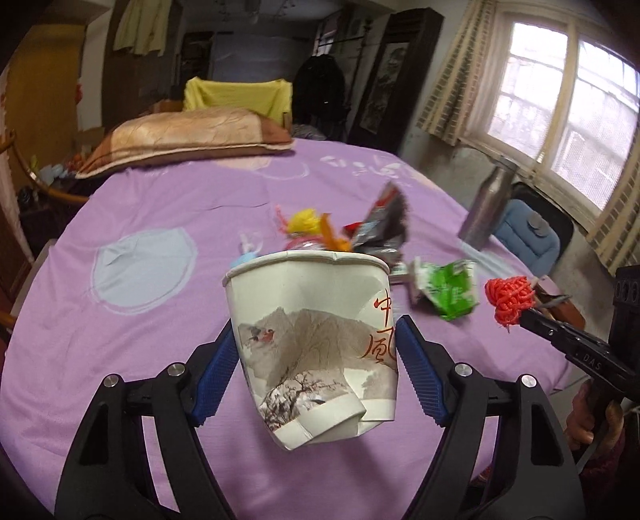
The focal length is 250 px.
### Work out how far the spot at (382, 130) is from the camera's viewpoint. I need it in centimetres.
174.0 cm

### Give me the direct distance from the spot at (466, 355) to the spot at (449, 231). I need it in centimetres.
31.8 cm

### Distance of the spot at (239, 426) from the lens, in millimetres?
152 mm

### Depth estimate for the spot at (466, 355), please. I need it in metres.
0.246 m

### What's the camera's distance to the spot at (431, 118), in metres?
1.249 m

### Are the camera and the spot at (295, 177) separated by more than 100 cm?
Nope

